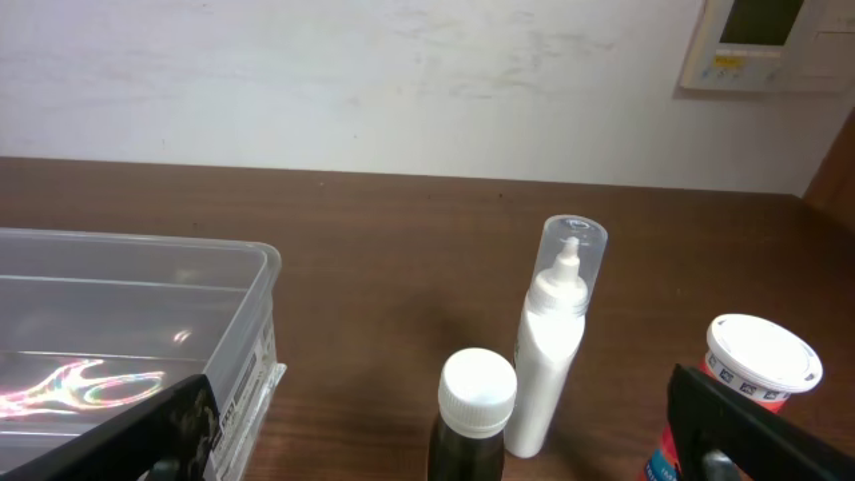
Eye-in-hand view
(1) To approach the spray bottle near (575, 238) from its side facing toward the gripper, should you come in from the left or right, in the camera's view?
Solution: left
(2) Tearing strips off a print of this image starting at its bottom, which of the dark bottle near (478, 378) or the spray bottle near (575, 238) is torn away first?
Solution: the dark bottle
